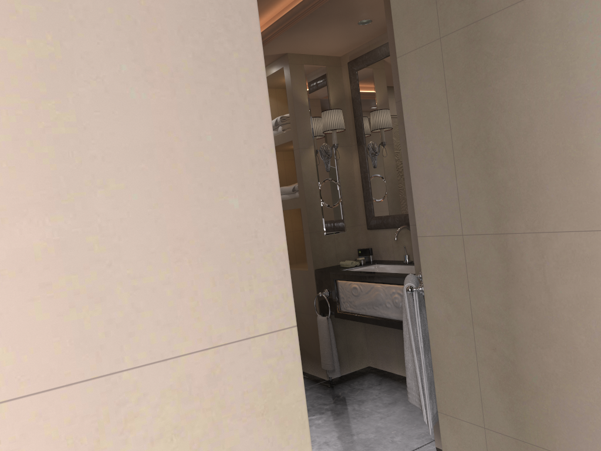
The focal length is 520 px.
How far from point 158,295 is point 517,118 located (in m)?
1.25

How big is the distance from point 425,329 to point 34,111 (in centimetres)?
205

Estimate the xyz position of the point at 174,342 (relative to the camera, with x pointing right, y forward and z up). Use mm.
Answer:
(-135, 556, -125)

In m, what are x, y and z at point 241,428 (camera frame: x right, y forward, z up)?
(-0.07, 0.59, -0.23)

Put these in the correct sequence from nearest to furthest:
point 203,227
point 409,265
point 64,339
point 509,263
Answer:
point 64,339 < point 203,227 < point 509,263 < point 409,265

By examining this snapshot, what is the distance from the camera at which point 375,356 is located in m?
4.11

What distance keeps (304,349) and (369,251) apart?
0.96 metres

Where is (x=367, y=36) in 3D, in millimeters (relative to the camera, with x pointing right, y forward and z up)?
(483, 3743, 1361)

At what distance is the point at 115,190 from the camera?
1.74ft

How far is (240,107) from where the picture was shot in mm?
610

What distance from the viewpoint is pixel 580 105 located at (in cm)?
131

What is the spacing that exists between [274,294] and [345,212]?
354cm

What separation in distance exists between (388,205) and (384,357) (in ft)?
3.86

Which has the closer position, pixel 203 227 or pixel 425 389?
pixel 203 227

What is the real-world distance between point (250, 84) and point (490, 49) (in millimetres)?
1135

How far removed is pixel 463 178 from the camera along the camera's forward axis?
64.8 inches

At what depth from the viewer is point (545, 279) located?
145 cm

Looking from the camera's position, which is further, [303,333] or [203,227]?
[303,333]

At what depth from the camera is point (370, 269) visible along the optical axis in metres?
3.85

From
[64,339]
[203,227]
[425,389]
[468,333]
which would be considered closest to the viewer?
[64,339]

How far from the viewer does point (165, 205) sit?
22.0 inches

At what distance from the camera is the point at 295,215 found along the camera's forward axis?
4687mm

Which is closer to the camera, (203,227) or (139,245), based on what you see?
(139,245)
